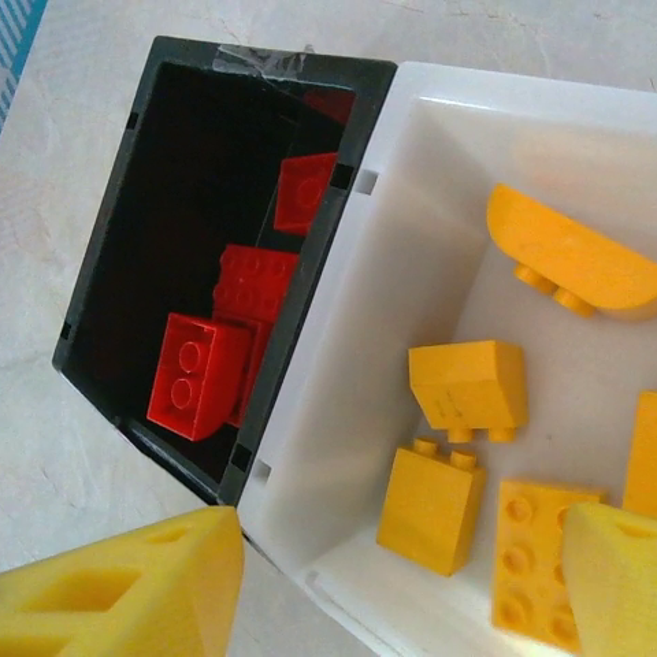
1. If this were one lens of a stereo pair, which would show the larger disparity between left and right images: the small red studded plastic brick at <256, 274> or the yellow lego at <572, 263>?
the yellow lego
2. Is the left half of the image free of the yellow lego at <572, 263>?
yes
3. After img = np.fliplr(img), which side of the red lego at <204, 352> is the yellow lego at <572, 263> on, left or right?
left
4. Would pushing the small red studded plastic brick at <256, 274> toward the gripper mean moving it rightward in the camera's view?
yes
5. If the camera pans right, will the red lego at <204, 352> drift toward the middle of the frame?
no
